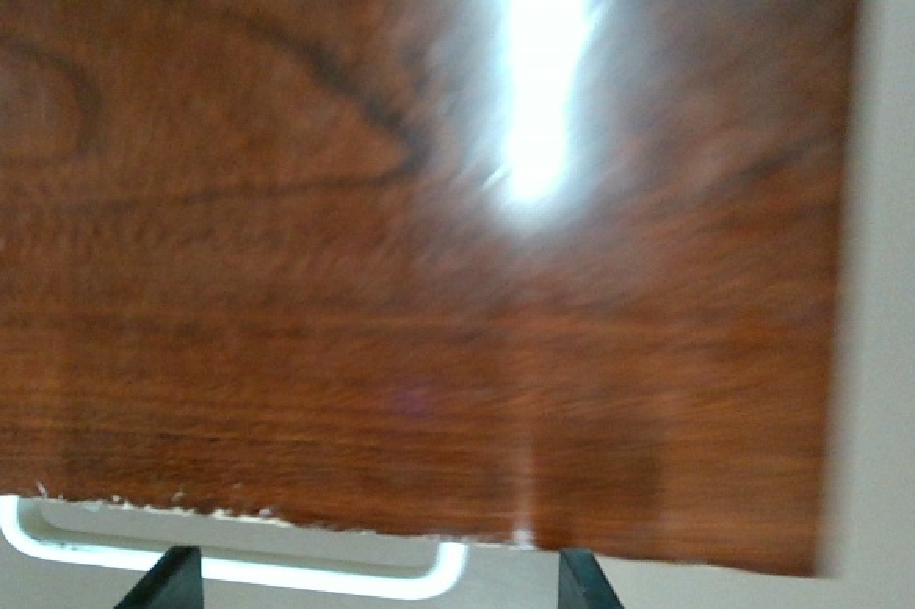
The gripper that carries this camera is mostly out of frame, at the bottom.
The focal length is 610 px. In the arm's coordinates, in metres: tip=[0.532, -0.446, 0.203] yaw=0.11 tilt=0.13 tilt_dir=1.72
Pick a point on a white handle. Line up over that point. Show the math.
White handle: pixel (419, 580)
Where the gripper would land: (380, 580)
Gap right in the image: about 0.010 m
Gap up in the image: about -0.020 m
Image right, in the arm's axes = (cos(yaw), sin(yaw)) = (cos(0.11), sin(0.11)) = (0.994, 0.110)
Image up, in the arm's axes = (-sin(yaw), cos(yaw)) = (-0.110, 0.994)
Move = gap right * image right + gap up * image up = 0.010 * (0.994, 0.110) + (-0.020) * (-0.110, 0.994) = (0.012, -0.019) m
New position = tip + move = (0.532, -0.446) + (0.012, -0.019) = (0.544, -0.465) m
Length of the move = sqrt(0.012^2 + (-0.019)^2) = 0.022 m
Already lined up (within 0.02 m)? 0.022 >= 0.02, so no
